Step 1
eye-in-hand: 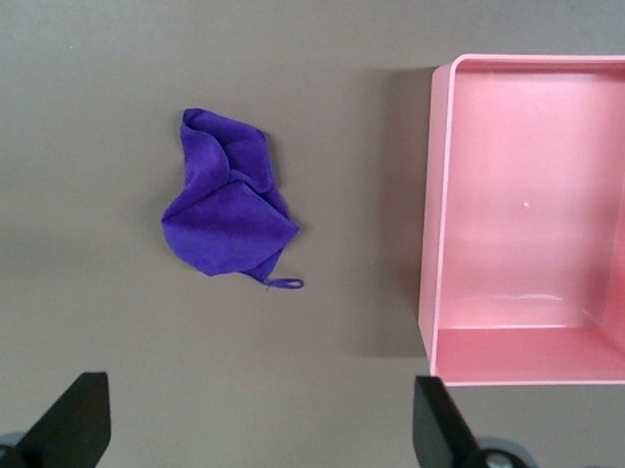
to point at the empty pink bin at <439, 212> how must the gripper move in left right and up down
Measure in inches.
right by 5.6 / up by 0.4

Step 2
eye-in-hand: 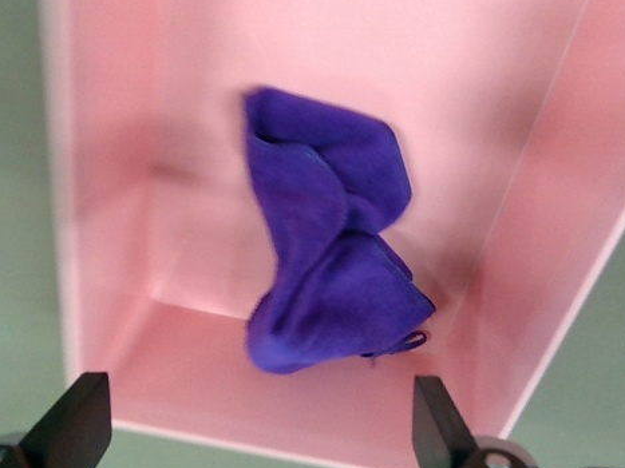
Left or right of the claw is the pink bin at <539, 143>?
right

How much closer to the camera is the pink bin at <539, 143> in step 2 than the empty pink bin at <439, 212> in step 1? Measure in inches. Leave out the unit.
7.4

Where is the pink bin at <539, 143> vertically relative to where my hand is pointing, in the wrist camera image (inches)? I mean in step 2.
up by 3.0

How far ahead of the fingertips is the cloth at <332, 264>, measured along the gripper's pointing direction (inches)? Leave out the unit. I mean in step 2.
5.7

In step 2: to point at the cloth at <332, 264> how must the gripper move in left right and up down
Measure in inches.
right by 1.2 / up by 0.2

